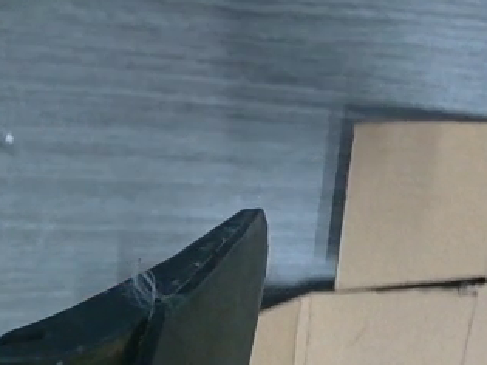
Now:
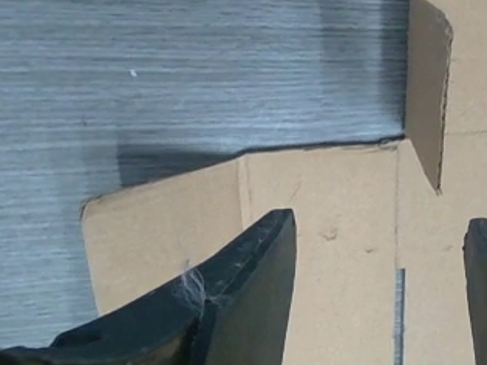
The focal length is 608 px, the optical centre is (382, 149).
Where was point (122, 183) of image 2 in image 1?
hidden
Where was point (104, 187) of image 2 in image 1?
hidden
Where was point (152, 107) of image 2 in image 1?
hidden
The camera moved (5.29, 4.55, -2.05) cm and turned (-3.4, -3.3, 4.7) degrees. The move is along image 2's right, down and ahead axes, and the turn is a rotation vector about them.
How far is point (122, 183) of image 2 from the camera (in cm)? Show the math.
In image 1: hidden, so can't triangulate
Depth ≈ 22.5 cm
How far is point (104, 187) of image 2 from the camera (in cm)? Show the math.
In image 1: hidden, so can't triangulate
Depth ≈ 22.4 cm
